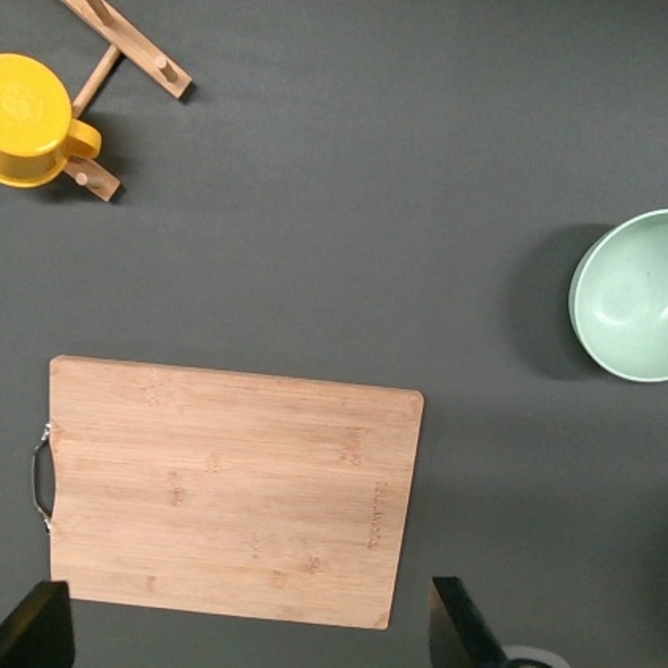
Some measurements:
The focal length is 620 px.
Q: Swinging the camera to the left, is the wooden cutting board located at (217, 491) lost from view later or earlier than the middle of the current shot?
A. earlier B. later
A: B
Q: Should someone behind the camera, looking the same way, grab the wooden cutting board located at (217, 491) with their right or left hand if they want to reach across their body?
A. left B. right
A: B
